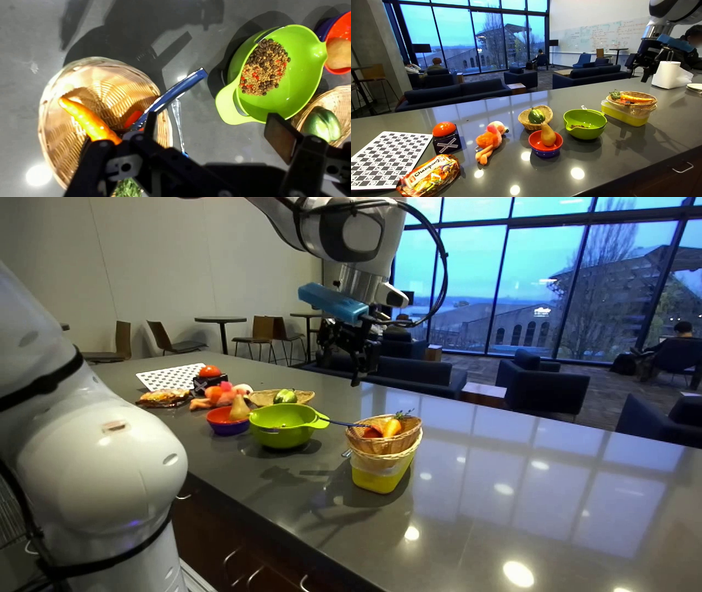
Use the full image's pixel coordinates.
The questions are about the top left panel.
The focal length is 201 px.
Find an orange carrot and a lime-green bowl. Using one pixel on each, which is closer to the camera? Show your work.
Orange carrot: pixel (88, 120), depth ≈ 24.6 cm
Lime-green bowl: pixel (299, 71), depth ≈ 43.0 cm
Comparison: 24.6 < 43.0
Answer: orange carrot
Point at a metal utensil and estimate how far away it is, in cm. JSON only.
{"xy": [178, 120], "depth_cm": 43.8}
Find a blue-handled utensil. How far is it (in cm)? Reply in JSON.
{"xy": [178, 89], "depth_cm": 25.7}
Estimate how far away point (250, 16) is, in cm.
41.2
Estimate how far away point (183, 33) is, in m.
0.383
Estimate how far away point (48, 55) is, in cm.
32.7
